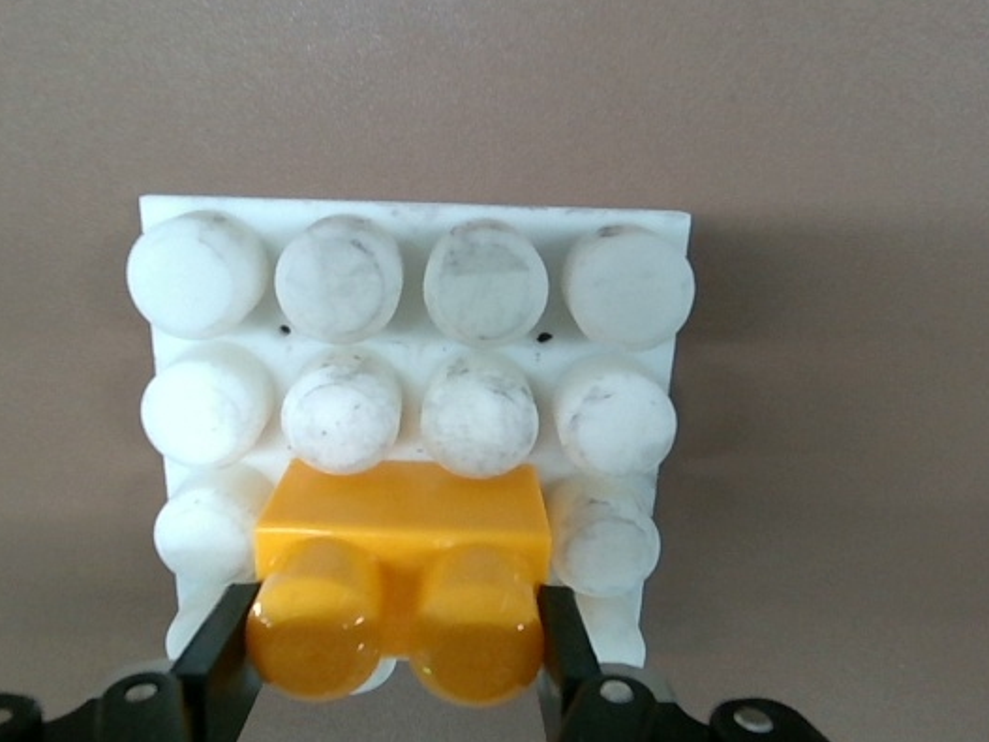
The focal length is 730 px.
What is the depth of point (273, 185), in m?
0.174
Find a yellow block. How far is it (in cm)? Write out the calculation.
Location: (415, 562)
Edge pixels: (259, 578), (536, 585)
Size in the image = sqrt((536 - 259)**2 + (585 - 578)**2) = 277 px
Real size ~ 5.5 cm
Depth = focal length * real size / size in the image = 730 * 5.5 / 277 = 14.5 cm
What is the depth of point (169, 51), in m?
0.164
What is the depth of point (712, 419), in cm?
19.2
